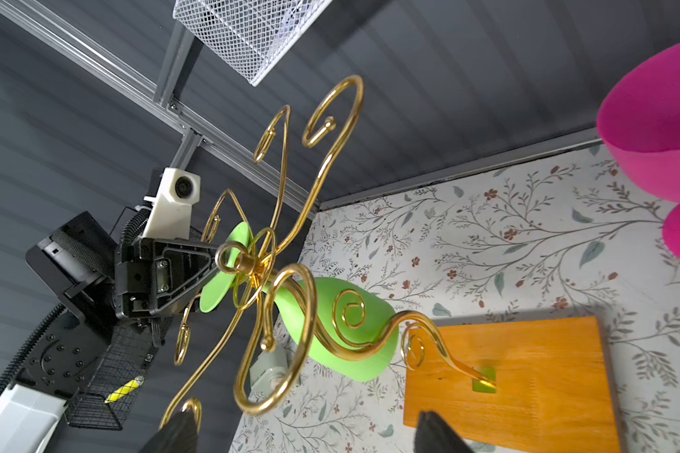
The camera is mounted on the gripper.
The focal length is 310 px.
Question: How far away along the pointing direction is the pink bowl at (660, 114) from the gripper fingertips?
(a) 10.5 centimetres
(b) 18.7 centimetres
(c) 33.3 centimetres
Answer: b

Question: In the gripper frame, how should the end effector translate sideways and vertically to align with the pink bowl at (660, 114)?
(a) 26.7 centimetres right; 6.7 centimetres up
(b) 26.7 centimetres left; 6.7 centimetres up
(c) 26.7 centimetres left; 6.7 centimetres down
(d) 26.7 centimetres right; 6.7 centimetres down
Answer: a

